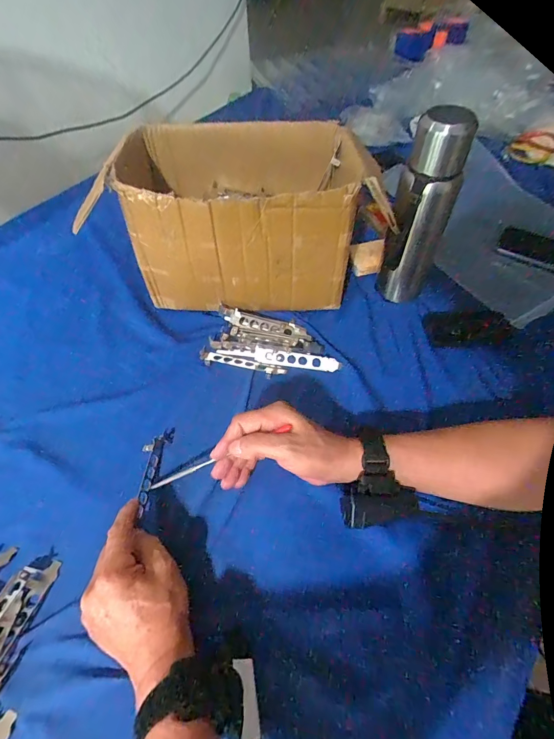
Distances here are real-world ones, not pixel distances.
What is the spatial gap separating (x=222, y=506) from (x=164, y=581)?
0.322 ft

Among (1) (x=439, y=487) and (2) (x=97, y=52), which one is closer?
(1) (x=439, y=487)

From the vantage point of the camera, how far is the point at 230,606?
1.165 ft

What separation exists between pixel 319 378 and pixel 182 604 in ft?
0.972

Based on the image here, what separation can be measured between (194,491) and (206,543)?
0.056 m

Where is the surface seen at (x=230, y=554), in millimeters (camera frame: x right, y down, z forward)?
(-48, 191, 380)

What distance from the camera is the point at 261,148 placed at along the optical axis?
0.564m

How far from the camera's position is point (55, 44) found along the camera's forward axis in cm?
93.0

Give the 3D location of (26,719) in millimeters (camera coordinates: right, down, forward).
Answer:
(-210, 294, 310)

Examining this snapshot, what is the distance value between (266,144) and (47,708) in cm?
69.3

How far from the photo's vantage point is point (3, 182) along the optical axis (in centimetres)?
92.1

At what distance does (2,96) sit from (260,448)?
1.141 m

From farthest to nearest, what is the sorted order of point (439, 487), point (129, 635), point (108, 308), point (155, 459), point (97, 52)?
point (97, 52), point (108, 308), point (155, 459), point (439, 487), point (129, 635)

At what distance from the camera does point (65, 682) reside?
1.060 feet

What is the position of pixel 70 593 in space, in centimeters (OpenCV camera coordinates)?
(-20.3, 22.1, 36.2)

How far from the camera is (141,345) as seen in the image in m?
0.532

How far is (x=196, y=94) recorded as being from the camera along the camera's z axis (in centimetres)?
122.7

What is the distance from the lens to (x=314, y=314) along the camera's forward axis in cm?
56.4

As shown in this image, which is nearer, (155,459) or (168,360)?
(155,459)

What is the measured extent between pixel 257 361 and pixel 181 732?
0.371 meters

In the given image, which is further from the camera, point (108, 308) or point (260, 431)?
point (108, 308)

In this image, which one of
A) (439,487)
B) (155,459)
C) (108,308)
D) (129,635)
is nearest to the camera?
(129,635)

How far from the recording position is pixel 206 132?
0.550 metres
